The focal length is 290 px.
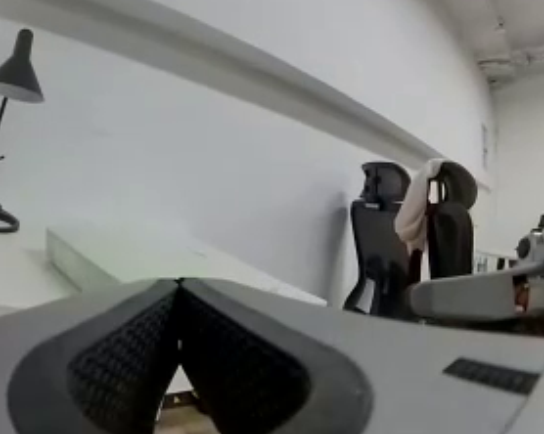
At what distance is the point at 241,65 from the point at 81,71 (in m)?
0.68

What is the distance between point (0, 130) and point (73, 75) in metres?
0.29

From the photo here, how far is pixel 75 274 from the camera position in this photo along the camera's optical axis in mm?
388

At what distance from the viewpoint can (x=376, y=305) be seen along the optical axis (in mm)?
1511

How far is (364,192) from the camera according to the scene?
1569 mm

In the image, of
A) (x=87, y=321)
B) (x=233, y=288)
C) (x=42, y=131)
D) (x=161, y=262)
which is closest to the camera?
(x=87, y=321)

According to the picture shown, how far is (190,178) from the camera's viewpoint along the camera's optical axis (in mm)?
1073

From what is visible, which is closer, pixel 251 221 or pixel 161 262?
pixel 161 262

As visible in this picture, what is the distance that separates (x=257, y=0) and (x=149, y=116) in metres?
0.64

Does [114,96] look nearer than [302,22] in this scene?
Yes

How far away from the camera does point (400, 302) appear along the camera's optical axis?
4.770 feet

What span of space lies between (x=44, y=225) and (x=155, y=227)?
42.6 centimetres

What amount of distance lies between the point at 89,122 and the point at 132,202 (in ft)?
1.02

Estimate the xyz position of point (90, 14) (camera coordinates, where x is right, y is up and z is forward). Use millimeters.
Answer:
(-574, 655, 691)

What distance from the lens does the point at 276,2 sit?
104.9 centimetres

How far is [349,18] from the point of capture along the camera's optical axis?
1411 millimetres

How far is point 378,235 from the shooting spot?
157.9 centimetres

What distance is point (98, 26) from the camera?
72.1 cm

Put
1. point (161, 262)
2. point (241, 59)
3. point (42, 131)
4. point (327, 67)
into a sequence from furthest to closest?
point (327, 67)
point (241, 59)
point (42, 131)
point (161, 262)

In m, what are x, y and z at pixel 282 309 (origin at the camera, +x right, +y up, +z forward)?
(0.004, -0.029, 0.098)

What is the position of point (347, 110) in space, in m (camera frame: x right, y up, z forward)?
(0.443, 0.572, 1.636)

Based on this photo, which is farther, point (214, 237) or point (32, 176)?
point (214, 237)

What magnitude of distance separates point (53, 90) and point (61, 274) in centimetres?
63.4
